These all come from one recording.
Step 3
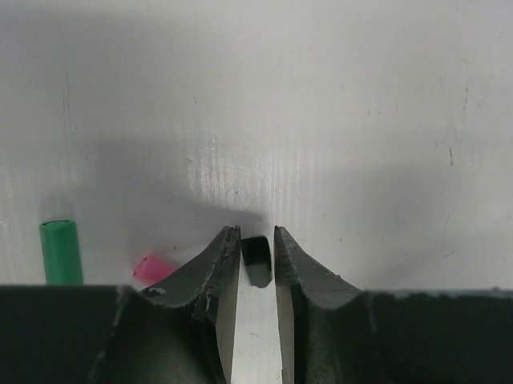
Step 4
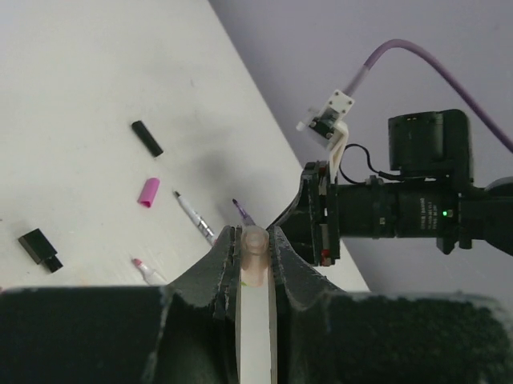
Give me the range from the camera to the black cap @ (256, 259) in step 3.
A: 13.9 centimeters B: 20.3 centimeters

A

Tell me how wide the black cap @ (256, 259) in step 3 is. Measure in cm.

1.2 centimeters

